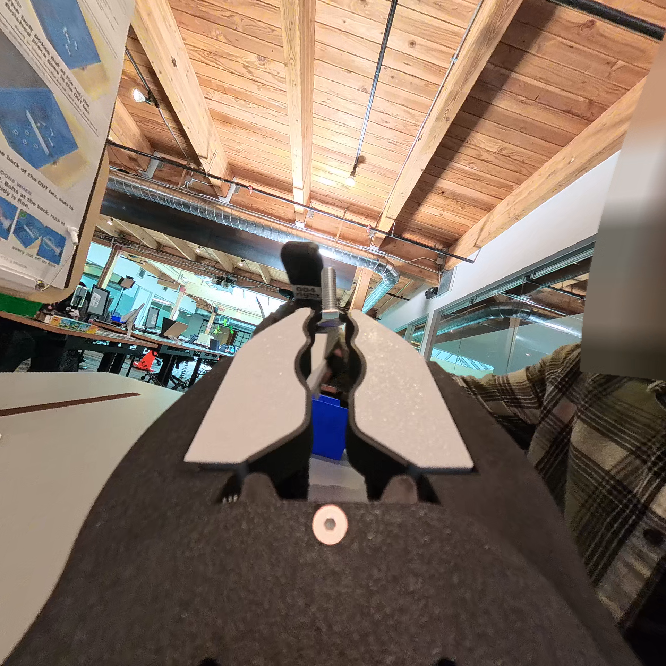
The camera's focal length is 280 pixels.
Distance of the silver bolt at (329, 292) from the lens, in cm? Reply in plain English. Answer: Seen from the camera, the silver bolt at (329, 292) lies at a depth of 14.2 cm.
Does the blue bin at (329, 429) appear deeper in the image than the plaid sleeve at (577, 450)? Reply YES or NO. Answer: YES
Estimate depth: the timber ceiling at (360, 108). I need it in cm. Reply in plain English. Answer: The z-distance from the camera to the timber ceiling at (360, 108) is 268.4 cm.
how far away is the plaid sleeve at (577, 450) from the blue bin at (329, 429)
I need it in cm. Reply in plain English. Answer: The real-world distance between the blue bin at (329, 429) and the plaid sleeve at (577, 450) is approximately 37.5 cm.
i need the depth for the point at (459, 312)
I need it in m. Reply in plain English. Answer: The camera sees the point at (459, 312) at a depth of 4.381 m.
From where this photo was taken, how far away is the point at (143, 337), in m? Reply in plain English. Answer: In camera coordinates, the point at (143, 337) has a depth of 3.114 m.
